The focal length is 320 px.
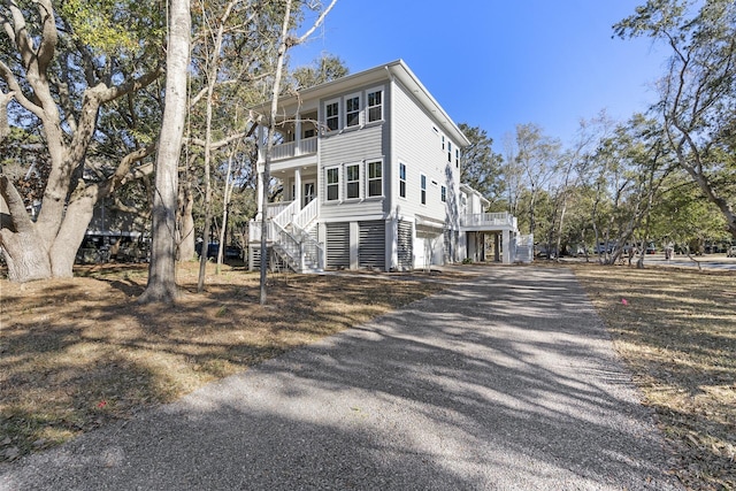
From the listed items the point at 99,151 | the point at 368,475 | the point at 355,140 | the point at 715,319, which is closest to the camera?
the point at 368,475

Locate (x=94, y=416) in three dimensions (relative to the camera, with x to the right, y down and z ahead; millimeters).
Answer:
(-2182, 1369, 2592)

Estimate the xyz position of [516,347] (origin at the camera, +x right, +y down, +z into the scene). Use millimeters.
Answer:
(1981, 1362, 4316)

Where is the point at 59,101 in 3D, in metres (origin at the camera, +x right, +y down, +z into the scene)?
(-12.80, -5.96, 13.45)

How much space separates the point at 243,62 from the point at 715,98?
62.7 feet

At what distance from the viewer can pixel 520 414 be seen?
8.68 ft

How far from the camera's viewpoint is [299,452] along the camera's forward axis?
2154mm

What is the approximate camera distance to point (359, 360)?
386 cm

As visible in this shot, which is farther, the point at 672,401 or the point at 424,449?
the point at 672,401

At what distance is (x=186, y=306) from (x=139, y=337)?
2.05 m

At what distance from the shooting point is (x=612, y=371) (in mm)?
3537

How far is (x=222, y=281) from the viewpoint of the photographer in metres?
10.8

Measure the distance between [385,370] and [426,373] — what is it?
0.44m

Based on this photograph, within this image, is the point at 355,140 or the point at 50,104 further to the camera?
the point at 355,140

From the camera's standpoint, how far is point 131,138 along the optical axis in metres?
17.4

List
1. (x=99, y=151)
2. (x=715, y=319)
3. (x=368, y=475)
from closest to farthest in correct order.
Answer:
(x=368, y=475)
(x=715, y=319)
(x=99, y=151)

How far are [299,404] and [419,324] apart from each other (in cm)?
305

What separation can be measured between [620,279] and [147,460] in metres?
15.2

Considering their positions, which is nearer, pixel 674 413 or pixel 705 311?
pixel 674 413

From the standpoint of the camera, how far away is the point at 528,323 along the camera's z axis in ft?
18.3

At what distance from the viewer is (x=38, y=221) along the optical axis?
31.1 feet

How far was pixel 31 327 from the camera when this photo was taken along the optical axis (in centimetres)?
511

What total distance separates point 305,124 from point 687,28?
1658 cm
